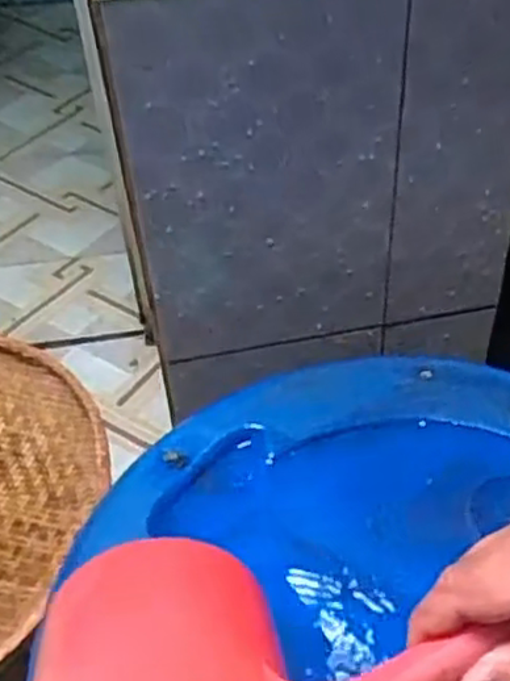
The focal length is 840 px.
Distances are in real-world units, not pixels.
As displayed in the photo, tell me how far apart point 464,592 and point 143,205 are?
556 millimetres

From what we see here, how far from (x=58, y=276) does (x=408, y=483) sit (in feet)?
3.98

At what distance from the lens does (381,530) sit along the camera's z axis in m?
0.63

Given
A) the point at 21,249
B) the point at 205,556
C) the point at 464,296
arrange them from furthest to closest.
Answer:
the point at 21,249 → the point at 464,296 → the point at 205,556

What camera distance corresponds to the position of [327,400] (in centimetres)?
70.3

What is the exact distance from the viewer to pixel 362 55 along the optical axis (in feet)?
2.35

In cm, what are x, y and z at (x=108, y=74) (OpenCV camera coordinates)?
(-11.9, -21.8, 69.7)

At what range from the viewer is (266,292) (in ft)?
2.92

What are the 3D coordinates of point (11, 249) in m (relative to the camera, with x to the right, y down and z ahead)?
(-0.523, -0.196, 1.838)

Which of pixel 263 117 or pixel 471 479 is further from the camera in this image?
pixel 263 117

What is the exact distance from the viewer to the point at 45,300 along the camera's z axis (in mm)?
1690

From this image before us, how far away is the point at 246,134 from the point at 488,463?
35.3 centimetres

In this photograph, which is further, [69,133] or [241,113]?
[69,133]

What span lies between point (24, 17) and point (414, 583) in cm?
228.3

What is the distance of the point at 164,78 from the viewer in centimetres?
69.7

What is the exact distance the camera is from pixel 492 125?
790mm

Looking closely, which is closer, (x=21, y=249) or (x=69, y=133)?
(x=21, y=249)

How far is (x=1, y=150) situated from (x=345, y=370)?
1.60m

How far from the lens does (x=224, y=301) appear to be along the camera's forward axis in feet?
2.92

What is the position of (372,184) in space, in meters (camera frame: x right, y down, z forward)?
(0.115, -0.151, 0.808)

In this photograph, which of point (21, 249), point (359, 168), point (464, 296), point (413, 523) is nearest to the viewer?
point (413, 523)

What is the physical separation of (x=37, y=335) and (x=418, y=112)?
3.508 feet

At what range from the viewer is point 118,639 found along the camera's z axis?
0.37m
